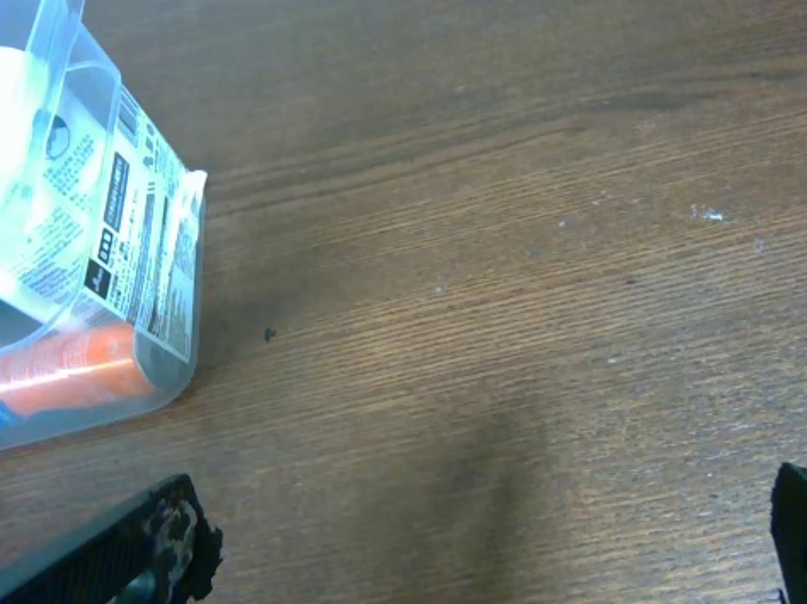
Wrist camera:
Query: Determine the left-right offset of the container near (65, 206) from the fingertips.
(A) 4.3 inches to the left (B) 4.3 inches to the right
Result: A
Query: Tell me the distance from the viewpoint to the container.
(A) 5.9 inches (B) 3.0 inches
Result: A
Query: In the image, to point at the container, up or down for the end effector?
(A) up (B) down
Result: A
